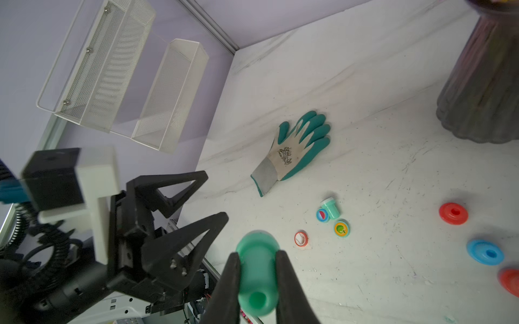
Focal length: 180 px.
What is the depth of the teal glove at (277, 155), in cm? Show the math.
Actual span ≈ 22.3 cm
Edge pixels: (251, 176), (324, 121)
Apparent span = √((324 − 251)² + (176 − 121)²) = 91 px
Depth = focal length × actual span / apparent span = 180 × 22.3 / 91 = 44.1 cm
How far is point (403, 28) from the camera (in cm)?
35.4
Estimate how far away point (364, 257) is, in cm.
29.8
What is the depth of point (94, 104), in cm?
40.4
